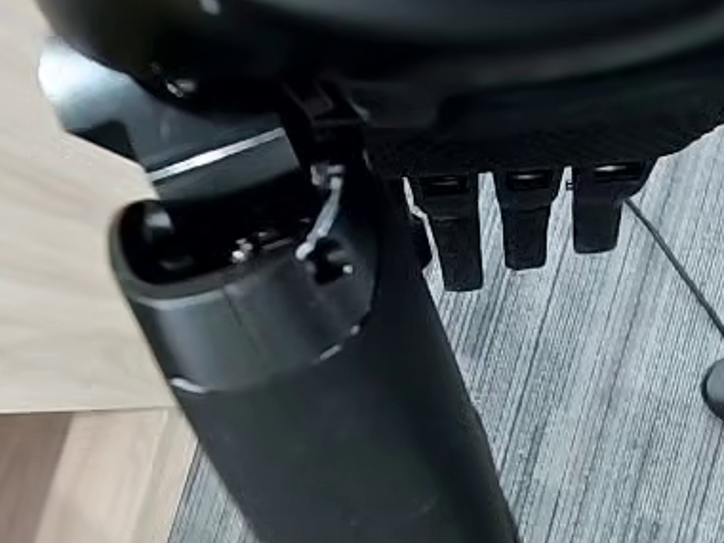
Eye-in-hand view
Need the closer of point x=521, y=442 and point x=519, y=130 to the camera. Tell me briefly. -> Point x=519, y=130 is in front.
